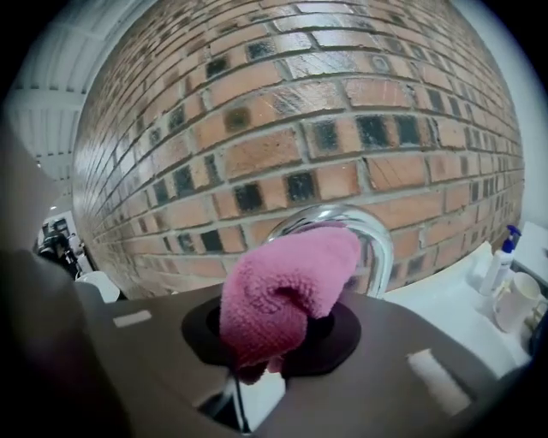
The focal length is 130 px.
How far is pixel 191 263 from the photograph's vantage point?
0.25 meters

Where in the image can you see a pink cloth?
(282,290)

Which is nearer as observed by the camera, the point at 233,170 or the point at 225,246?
the point at 233,170

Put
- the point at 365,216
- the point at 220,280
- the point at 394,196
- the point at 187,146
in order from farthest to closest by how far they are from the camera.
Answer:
the point at 220,280 → the point at 187,146 → the point at 394,196 → the point at 365,216

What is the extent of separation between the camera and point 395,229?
0.522 feet

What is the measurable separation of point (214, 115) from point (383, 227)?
0.25 metres

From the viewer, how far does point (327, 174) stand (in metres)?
0.16

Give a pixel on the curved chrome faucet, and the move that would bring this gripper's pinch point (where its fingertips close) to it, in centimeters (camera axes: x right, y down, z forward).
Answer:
(378, 243), offset (10.2, -2.8, -0.9)

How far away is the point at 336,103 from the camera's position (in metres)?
0.13

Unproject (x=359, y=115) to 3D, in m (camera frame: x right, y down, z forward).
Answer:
(0.112, -0.133, 0.127)

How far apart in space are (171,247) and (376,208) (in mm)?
409

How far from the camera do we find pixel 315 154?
15.3 centimetres

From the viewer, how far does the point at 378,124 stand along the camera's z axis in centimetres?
12.5

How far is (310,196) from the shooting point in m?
0.17

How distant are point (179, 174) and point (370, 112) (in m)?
0.31

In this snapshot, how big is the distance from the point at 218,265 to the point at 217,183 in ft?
0.52

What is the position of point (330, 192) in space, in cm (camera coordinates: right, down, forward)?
(7.6, -3.1, 16.4)

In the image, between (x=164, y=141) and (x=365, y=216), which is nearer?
(x=365, y=216)

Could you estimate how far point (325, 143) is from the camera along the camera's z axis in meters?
0.15
